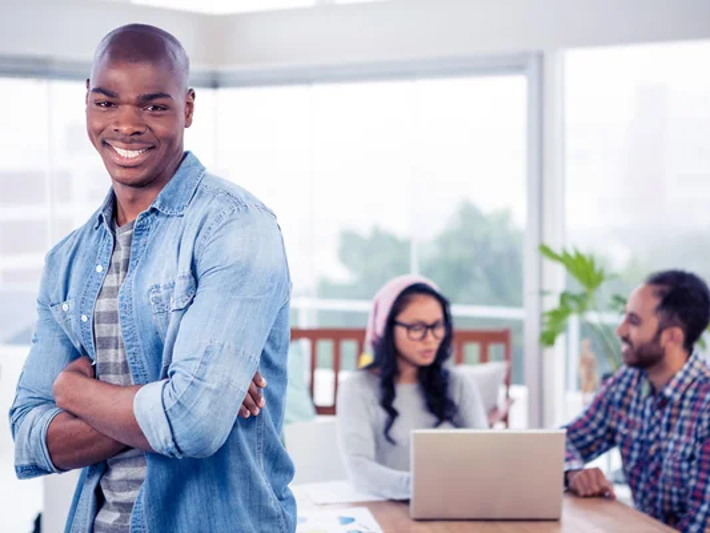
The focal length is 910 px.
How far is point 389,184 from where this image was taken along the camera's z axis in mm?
5039

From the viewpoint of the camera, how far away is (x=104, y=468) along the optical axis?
140 centimetres

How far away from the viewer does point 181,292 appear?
130 cm

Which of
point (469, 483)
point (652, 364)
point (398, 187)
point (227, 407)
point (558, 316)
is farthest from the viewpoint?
point (398, 187)

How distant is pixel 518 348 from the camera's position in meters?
4.68

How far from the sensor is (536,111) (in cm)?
442

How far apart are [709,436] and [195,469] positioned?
1.85 metres

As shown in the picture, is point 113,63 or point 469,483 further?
point 469,483

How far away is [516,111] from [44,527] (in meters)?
3.06

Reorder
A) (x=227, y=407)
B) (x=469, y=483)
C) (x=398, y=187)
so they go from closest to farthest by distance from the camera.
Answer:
1. (x=227, y=407)
2. (x=469, y=483)
3. (x=398, y=187)

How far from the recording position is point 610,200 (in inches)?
191

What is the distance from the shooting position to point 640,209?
4844mm

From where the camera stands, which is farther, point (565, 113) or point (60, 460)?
point (565, 113)

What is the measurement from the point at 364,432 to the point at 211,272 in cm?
158

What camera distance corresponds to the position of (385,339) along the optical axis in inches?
119

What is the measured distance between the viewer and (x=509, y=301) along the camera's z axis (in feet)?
15.7

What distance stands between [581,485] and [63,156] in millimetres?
2880

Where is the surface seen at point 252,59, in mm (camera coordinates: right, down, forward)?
(-518, -1045, 4595)

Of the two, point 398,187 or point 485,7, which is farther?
point 398,187

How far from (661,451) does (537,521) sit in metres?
0.73

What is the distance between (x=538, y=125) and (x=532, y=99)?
14 cm

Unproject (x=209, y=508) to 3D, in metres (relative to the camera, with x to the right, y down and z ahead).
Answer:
(-0.21, 0.35, 1.33)

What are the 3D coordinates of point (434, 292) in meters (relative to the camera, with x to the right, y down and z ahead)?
(0.27, 0.09, 3.08)
